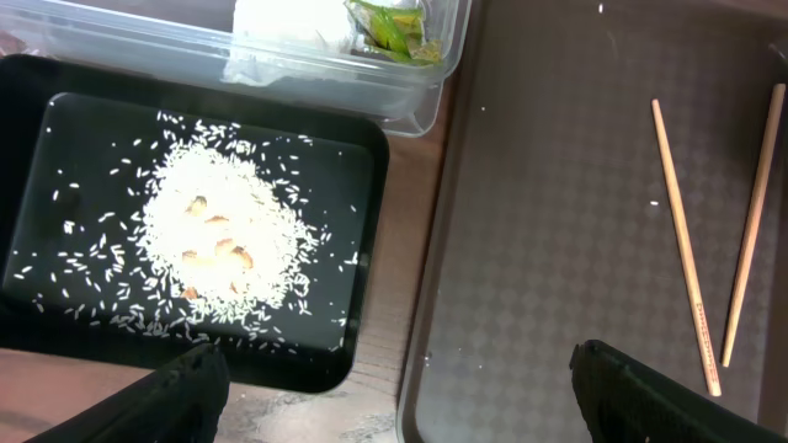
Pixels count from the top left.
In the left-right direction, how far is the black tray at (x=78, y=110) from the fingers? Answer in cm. 24.2 left
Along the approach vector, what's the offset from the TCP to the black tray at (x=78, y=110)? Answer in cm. 23.6
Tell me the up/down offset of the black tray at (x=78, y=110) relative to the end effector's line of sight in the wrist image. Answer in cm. 1.6 up
